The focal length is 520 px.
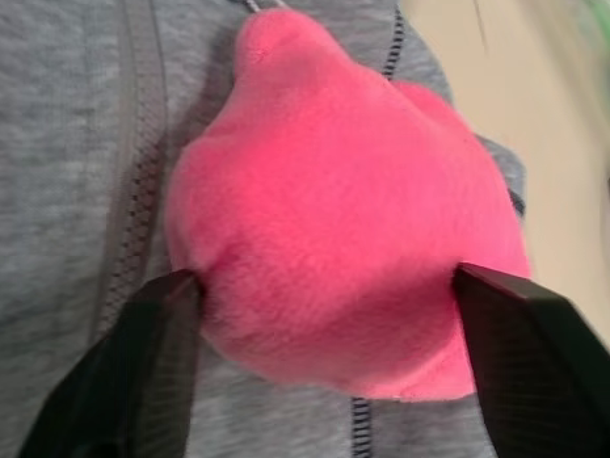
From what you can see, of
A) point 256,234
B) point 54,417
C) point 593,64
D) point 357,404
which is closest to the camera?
point 54,417

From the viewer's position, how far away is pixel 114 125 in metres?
0.108

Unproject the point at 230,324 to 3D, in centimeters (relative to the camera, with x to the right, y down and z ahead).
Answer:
(-1.3, 1.7, 9.0)

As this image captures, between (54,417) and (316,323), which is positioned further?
(316,323)

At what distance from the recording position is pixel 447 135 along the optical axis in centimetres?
11.9

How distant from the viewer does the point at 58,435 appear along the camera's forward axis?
0.191 ft

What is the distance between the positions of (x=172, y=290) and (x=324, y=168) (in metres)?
0.035

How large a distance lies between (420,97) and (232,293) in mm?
77

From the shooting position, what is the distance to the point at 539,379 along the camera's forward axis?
0.238 ft

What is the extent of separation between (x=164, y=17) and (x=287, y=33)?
0.033 m

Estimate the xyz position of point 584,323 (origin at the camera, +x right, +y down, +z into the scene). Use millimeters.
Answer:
(39, 13, 76)

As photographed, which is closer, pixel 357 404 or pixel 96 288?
pixel 96 288

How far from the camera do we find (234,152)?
91 millimetres

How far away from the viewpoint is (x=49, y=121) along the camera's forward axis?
0.099 m

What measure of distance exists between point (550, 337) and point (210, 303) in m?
0.053

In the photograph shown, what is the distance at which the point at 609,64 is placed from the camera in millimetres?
380

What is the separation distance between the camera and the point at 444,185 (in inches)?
4.16

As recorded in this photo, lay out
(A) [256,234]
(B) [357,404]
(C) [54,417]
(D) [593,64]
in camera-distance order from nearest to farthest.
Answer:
(C) [54,417] < (A) [256,234] < (B) [357,404] < (D) [593,64]

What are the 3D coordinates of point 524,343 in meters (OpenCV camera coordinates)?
(0.031, 0.016, 0.077)

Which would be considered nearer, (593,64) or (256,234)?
(256,234)

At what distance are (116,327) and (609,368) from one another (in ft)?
0.216

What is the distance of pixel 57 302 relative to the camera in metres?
0.092
